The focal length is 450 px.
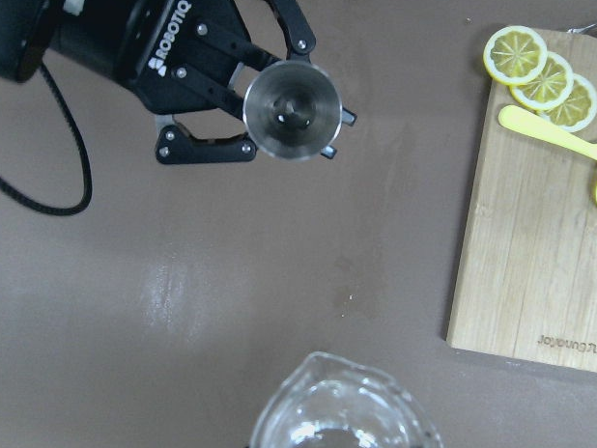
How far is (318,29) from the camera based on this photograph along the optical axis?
0.471 meters

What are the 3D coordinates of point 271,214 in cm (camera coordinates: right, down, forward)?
(-2.9, -1.0, 48.1)

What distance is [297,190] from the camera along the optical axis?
1.569 ft

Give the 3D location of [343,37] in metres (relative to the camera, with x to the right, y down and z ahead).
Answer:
(0.047, -0.196, 0.469)

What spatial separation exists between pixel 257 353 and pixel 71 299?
0.711ft

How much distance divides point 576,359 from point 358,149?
30.5 centimetres

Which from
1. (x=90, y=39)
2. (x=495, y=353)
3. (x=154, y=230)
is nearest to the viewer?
(x=90, y=39)

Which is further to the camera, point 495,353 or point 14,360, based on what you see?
point 14,360

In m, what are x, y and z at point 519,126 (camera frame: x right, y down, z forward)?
(0.214, -0.095, 0.435)

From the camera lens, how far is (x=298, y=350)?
0.484m

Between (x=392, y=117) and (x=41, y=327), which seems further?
(x=41, y=327)

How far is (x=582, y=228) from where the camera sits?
0.442m

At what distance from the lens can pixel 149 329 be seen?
0.494 m

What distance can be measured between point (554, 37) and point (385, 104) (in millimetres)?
172

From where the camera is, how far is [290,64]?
218 millimetres

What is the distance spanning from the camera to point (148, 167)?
0.488 metres

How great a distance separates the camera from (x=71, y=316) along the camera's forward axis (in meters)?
0.500

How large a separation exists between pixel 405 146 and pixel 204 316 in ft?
0.929

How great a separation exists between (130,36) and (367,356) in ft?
1.260

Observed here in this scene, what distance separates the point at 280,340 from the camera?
1.592 feet

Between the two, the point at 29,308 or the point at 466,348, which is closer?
the point at 466,348

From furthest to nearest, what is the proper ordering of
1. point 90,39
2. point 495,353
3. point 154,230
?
point 154,230, point 495,353, point 90,39

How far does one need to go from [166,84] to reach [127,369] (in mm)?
372
